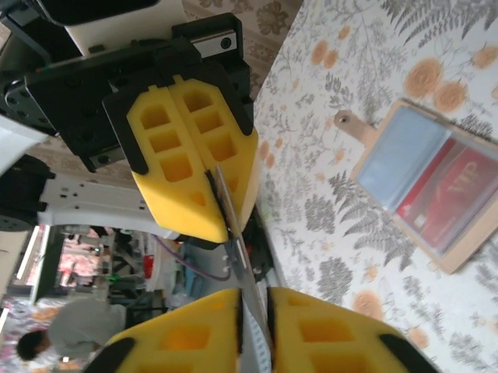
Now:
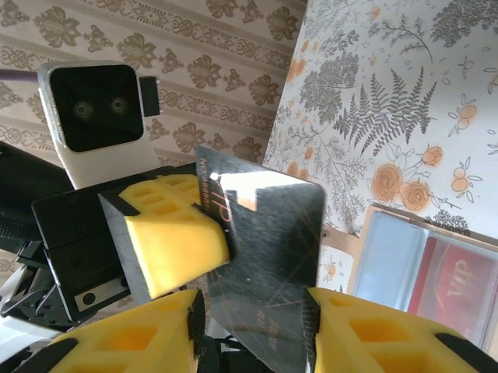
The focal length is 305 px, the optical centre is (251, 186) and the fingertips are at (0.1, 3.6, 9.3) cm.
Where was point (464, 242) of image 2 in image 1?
[483, 147]
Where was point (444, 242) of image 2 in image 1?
[463, 145]
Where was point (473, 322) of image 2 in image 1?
[461, 212]
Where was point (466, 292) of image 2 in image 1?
[466, 189]
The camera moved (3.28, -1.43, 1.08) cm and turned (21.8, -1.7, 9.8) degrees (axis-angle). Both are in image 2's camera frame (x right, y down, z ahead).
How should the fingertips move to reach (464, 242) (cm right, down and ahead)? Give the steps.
Match in image 1: (483, 147)
Lens distortion: small
Without the rotation = (483, 147) rotated by (-21.8, 1.7, -9.8) degrees = (497, 223)
Parallax in x = 497 - 464 = 33 px
Pixels from centre = 497 - 251 = 246 px
Depth = (focal length * move right - pixels from centre * move ahead) / parallax = (305 * 3.28 - 246 * 1.08) / 33 = (1000.4 - 265.68) / 33 = 734.72 / 33 = 22.3 cm
Right of the camera: about 15.9 cm
Down from the camera: about 4.2 cm
Offset = (right, down, depth) - fingertips = (15.9, 4.2, 22.3) - (0.1, 3.6, 9.3) = (15.8, 0.6, 13.0) cm
Between the fingers? no
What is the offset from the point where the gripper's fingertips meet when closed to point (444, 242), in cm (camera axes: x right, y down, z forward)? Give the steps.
Match in image 1: (463, 145)
Lens distortion: small
Without the rotation = (463, 145) rotated by (-21.8, 1.7, -9.8) degrees = (476, 225)
Parallax in x = 476 - 444 = 32 px
Pixels from centre = 476 - 251 = 225 px
Depth = (focal length * move right - pixels from centre * move ahead) / parallax = (305 * 3.28 - 225 * 1.08) / 32 = (1000.4 - 243) / 32 = 757.4 / 32 = 23.7 cm
Right of the camera: about 15.2 cm
Down from the camera: about 4.5 cm
Offset = (right, down, depth) - fingertips = (15.2, 4.5, 23.7) - (0.1, 3.6, 9.3) = (15.1, 0.9, 14.4) cm
Between the fingers? no
